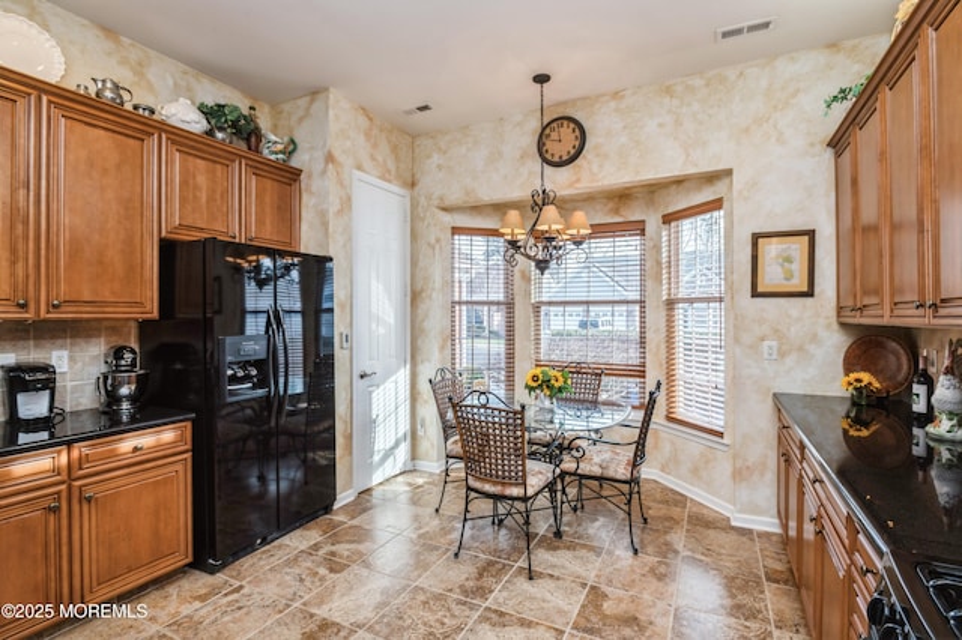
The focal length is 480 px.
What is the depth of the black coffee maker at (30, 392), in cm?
237.9
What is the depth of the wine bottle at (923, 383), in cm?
228.3
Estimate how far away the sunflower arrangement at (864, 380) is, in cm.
265.8
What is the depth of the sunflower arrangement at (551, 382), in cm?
330.5
